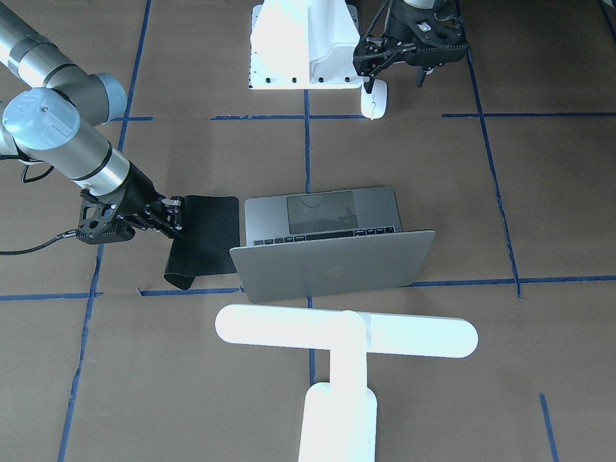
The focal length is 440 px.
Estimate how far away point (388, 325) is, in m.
0.467
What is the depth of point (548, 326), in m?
0.821
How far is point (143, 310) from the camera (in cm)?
80.9
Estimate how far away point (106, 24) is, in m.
1.080
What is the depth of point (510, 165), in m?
0.970
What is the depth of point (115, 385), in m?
0.751
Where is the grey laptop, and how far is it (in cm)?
(347, 242), 65.5 cm
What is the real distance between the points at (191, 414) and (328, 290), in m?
0.311
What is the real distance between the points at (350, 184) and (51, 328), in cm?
61.5
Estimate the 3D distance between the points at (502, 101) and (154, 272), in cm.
85.8
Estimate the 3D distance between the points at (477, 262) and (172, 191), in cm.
63.1
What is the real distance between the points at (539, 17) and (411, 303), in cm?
86.7
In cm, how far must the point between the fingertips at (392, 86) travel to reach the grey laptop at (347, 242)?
29.0
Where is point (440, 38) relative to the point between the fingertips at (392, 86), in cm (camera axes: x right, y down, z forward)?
4.2, -0.5, -17.5
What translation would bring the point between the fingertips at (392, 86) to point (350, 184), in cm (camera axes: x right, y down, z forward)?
-6.8, 14.5, 17.8
